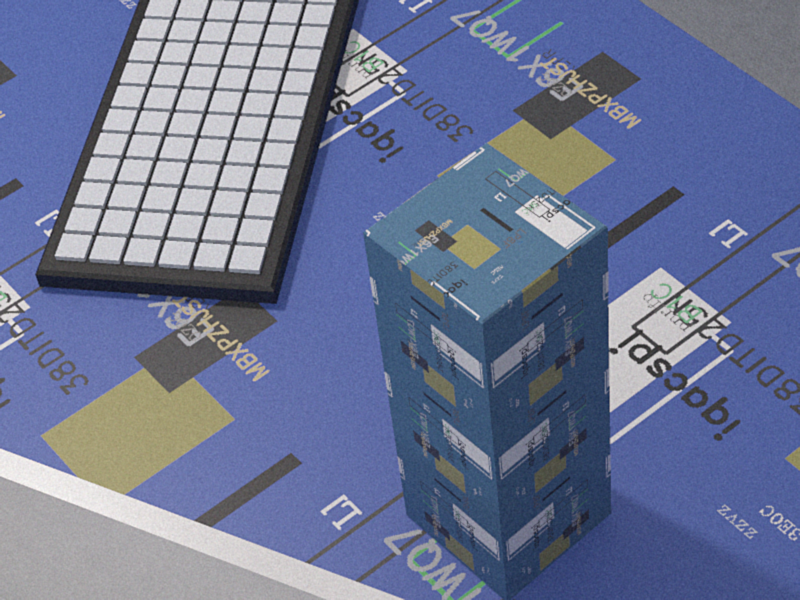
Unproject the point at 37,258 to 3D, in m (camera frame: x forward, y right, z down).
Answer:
(1.055, -0.196, -0.022)

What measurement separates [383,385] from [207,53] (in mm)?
257

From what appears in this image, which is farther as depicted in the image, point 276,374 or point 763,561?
point 276,374

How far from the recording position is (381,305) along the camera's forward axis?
80.2cm

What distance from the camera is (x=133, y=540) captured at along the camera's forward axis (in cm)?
79.9

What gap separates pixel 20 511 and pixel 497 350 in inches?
8.77

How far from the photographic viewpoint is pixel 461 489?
85.2 cm

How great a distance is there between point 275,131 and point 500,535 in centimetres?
32.2

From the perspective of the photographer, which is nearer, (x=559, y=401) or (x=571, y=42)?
(x=559, y=401)

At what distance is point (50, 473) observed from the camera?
31.89 inches

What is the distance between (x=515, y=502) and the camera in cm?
83.9

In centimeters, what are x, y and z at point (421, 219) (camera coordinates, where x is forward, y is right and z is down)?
(77.4, 0.9, -3.2)

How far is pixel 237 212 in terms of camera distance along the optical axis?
3.413ft

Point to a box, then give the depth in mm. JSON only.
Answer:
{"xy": [496, 365], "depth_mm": 763}

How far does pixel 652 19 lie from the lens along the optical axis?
1134 mm

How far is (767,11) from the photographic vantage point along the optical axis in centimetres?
212.1

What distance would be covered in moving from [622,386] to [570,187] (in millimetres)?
138

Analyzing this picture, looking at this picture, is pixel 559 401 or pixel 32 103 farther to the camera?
pixel 32 103
